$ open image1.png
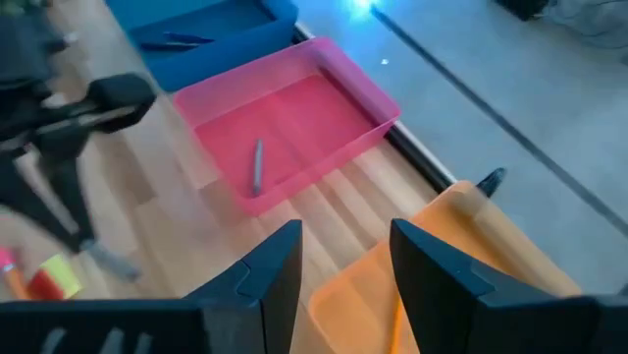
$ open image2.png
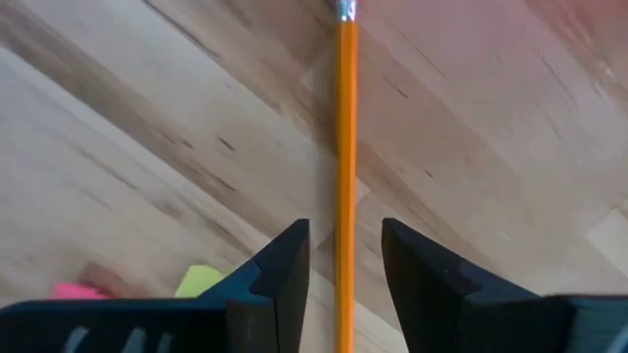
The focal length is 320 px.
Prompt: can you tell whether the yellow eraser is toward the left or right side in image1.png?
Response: left

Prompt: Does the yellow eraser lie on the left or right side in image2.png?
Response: left

